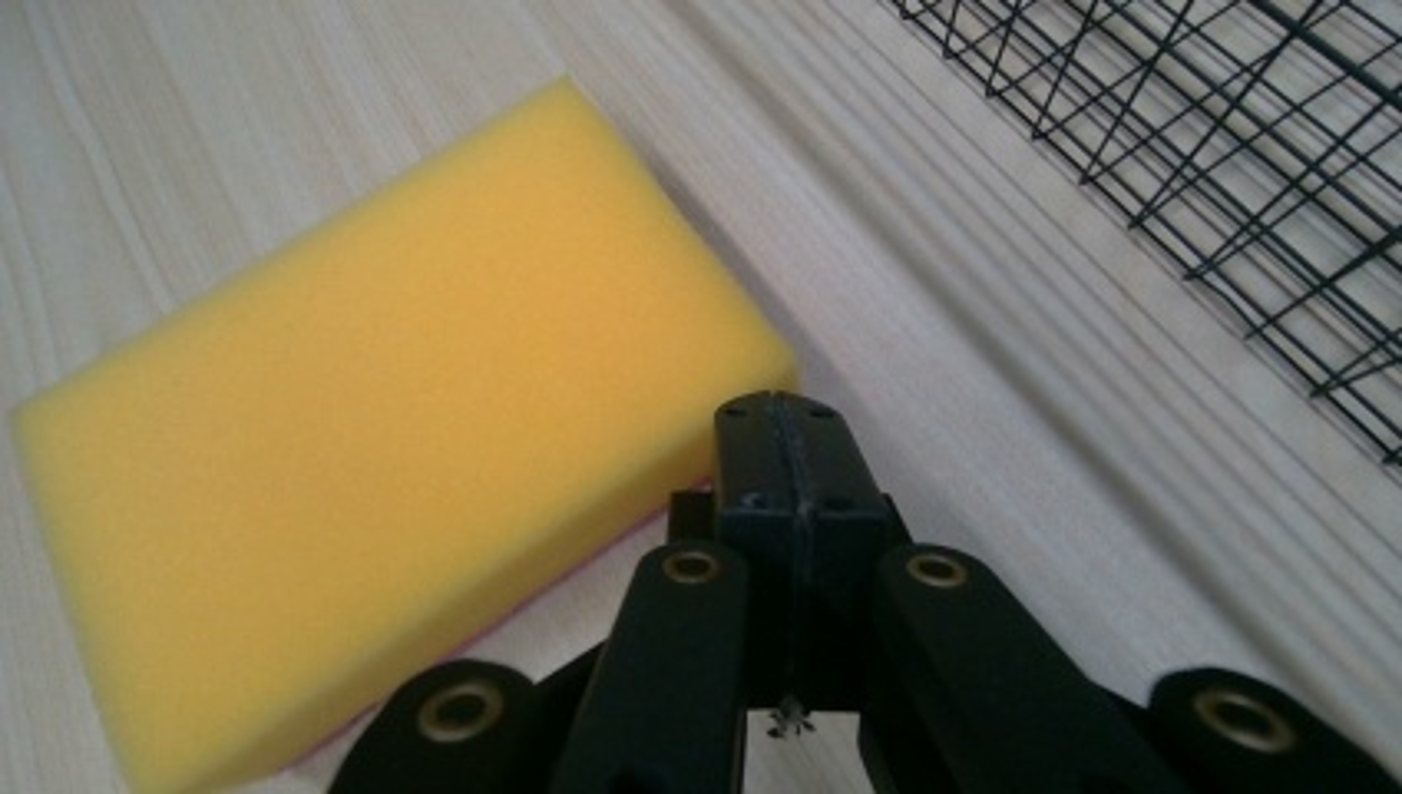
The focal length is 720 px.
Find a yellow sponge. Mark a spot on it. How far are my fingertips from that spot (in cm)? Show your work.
Where the fingertips would meet: at (756, 438), depth ≈ 11.2 cm
Yellow sponge: at (352, 454), depth ≈ 10.7 cm
Ahead = object depth − fingertip depth = 10.7 − 11.2 = -0.5 cm
Right of the fingertips ≈ -6.1 cm
Down from the fingertips ≈ 0.2 cm
Total distance = √(ahead² + right² + down²) = √((-0.5)² + (-6.1)² + 0.2²) = 6.1 cm
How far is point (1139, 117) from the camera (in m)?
0.134
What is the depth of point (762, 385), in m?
0.103
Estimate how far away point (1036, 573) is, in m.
0.117
